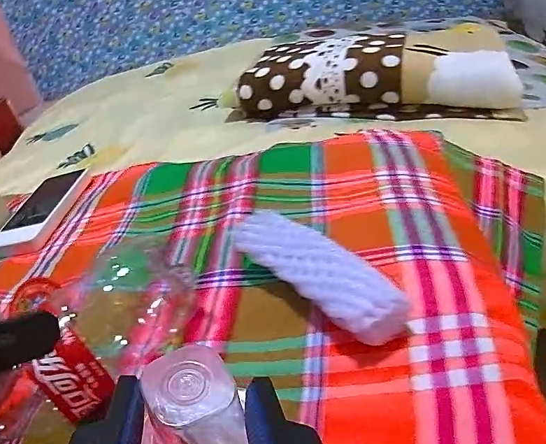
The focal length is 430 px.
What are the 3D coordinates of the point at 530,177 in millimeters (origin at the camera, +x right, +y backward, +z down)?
(289, -419, -59)

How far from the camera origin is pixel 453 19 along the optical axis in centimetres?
117.5

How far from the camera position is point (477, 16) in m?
1.180

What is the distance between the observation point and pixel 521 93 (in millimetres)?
567

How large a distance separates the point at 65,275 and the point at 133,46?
1228 mm

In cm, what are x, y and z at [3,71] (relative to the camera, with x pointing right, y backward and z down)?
(-96.3, -131.9, -60.8)

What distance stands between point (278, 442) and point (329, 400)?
0.348 ft

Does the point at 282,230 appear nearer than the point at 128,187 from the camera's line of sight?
Yes

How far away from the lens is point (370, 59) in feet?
2.120

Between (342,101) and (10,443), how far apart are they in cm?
64.1

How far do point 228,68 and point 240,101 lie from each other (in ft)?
1.370

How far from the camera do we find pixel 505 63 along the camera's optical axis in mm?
587

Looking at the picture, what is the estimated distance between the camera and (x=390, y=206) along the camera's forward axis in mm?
292

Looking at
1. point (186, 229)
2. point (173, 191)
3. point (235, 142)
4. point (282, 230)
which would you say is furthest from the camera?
point (235, 142)

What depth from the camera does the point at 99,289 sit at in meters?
0.276

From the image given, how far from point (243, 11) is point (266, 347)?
126.4cm

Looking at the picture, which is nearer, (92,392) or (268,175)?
(92,392)

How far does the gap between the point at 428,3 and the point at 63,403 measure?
1417 millimetres

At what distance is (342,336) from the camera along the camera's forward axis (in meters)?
0.209

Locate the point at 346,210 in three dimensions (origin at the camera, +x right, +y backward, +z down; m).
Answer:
(0.052, -0.302, -0.009)

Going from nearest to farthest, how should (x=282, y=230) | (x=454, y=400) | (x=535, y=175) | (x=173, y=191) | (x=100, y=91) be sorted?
(x=454, y=400) → (x=282, y=230) → (x=173, y=191) → (x=535, y=175) → (x=100, y=91)

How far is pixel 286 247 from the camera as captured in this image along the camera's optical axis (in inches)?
9.16

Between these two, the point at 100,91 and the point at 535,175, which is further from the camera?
the point at 100,91
